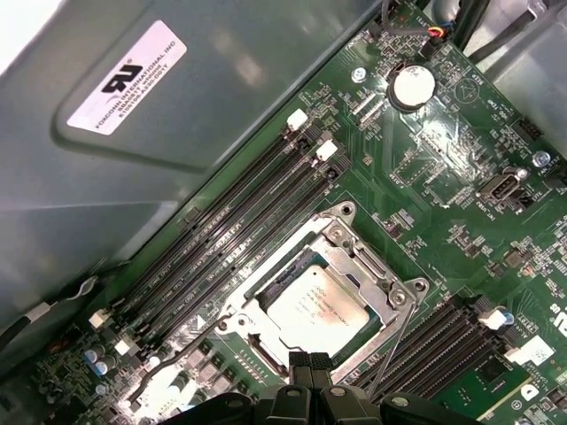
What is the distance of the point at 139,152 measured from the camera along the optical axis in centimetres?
11.1

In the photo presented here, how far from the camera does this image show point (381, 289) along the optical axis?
18.0 centimetres

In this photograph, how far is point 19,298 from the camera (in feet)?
0.452

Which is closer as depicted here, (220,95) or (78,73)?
(78,73)

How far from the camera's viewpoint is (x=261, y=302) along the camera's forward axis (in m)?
0.190

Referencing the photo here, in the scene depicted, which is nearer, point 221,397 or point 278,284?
point 221,397

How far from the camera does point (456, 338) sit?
18.1 cm

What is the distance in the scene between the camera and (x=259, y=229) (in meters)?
0.189

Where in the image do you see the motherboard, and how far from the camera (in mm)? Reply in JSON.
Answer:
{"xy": [443, 213], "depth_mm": 181}

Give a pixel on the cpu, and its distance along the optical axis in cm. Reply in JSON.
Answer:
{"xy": [312, 308], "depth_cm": 18.2}

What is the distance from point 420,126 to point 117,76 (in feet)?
0.491

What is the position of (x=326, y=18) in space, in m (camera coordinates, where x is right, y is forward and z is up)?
(0.018, 0.143, 0.082)

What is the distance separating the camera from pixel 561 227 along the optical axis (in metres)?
0.176

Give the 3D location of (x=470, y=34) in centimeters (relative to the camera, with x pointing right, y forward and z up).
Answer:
(10.0, 18.3, 9.7)

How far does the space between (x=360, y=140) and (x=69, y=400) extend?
22.4 cm

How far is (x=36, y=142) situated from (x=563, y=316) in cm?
23.4

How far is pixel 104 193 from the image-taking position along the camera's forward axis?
115mm

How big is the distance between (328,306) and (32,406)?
6.99 inches

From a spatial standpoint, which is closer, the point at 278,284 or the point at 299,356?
the point at 299,356
